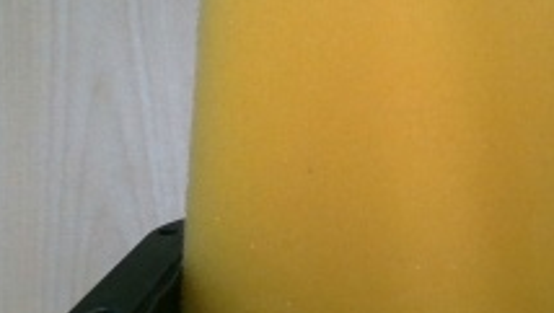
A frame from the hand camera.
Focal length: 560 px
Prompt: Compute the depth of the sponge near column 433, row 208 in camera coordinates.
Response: 2.5 inches

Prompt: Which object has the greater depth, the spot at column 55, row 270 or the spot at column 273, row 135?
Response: The spot at column 55, row 270

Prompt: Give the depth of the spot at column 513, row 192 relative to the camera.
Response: 2.4 inches

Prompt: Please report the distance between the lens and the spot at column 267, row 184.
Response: 2.6 inches

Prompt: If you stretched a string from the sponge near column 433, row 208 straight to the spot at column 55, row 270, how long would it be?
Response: 5.9 inches

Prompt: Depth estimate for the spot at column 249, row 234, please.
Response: 2.6 inches

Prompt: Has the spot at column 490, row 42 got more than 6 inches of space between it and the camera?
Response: Nope

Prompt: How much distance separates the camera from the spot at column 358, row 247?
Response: 2.5 inches

